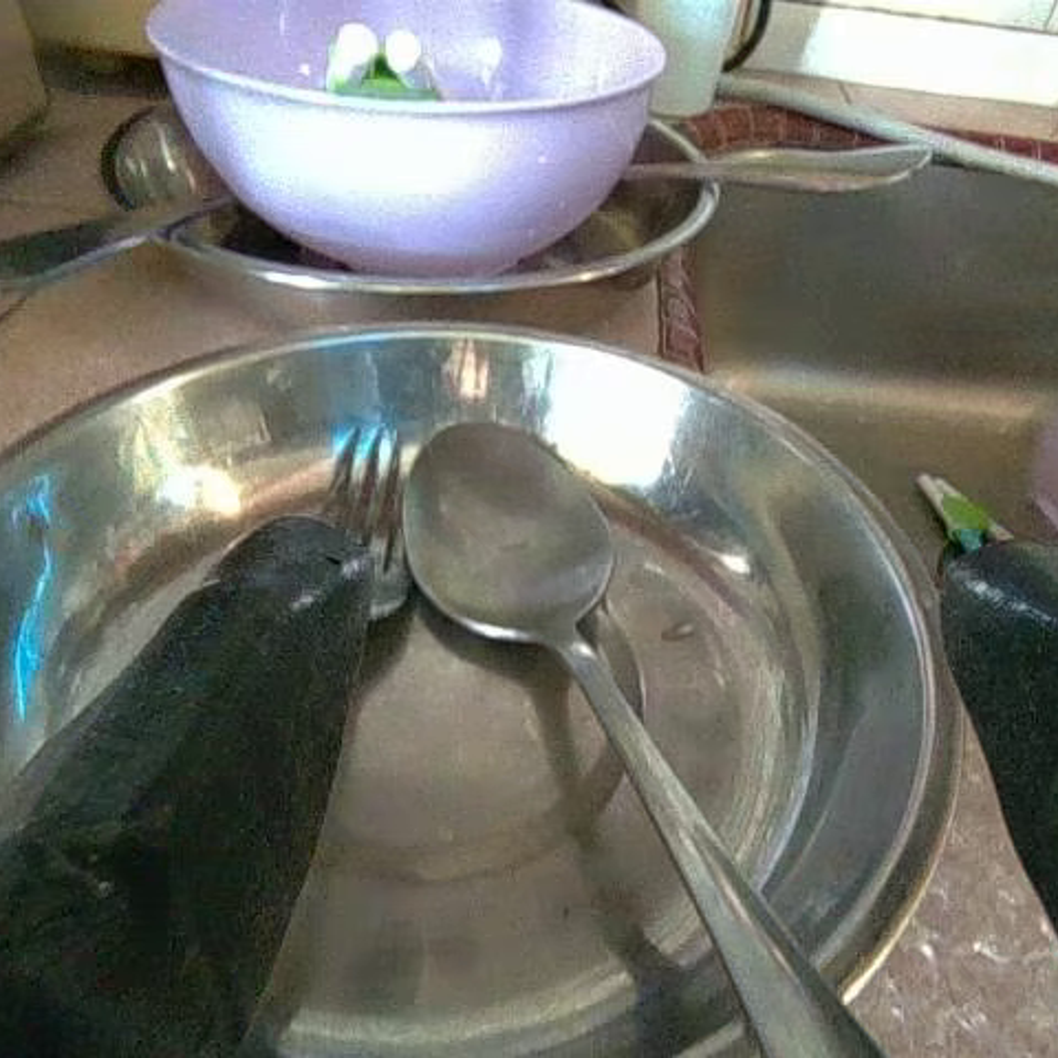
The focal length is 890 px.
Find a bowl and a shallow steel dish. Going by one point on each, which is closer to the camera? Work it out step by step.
Bowl: at (455, 186), depth ≈ 21.4 cm
Shallow steel dish: at (494, 904), depth ≈ 13.4 cm
Depths: 13.4 < 21.4
Closer to the camera: shallow steel dish
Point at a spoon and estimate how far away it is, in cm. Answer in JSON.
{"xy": [510, 552], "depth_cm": 17.3}
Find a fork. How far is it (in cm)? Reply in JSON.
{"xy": [362, 494], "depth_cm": 18.3}
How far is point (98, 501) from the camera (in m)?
0.160
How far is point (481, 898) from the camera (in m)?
0.134
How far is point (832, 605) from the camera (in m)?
0.161
